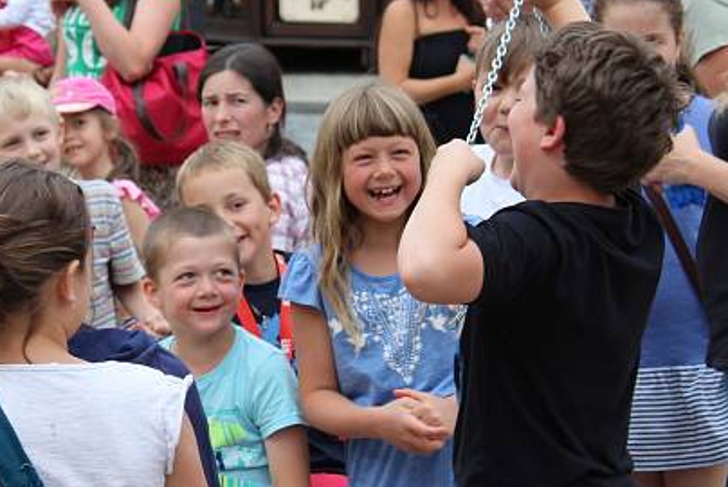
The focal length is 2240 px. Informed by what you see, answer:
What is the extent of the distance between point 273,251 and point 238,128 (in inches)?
27.4

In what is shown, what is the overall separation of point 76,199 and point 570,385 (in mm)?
917

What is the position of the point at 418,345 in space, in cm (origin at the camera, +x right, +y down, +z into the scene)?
(11, 21, 459)

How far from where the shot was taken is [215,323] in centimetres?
476

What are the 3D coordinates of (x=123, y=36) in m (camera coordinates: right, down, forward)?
(-0.77, -0.66, 7.09)

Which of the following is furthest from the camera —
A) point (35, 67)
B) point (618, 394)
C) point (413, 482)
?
point (35, 67)

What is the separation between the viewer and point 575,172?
3.71 metres

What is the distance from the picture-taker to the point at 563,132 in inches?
144

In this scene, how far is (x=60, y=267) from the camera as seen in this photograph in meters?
3.32

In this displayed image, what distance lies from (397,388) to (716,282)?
2.20ft

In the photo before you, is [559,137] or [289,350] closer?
[559,137]

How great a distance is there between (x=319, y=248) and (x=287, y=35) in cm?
1496

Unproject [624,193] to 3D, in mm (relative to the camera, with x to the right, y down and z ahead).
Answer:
(442, -85, 3839)

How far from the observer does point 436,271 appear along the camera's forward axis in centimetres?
356

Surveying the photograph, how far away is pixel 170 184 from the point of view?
289 inches

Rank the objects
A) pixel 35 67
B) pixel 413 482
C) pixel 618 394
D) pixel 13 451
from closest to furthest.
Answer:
pixel 13 451 → pixel 618 394 → pixel 413 482 → pixel 35 67

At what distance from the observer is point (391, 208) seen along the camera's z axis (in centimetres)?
462

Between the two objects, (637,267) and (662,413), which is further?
(662,413)

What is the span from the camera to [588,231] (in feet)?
12.2

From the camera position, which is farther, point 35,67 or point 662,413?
point 35,67

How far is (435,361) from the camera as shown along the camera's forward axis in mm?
4602

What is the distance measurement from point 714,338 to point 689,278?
51cm

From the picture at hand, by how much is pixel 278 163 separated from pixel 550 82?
9.77ft
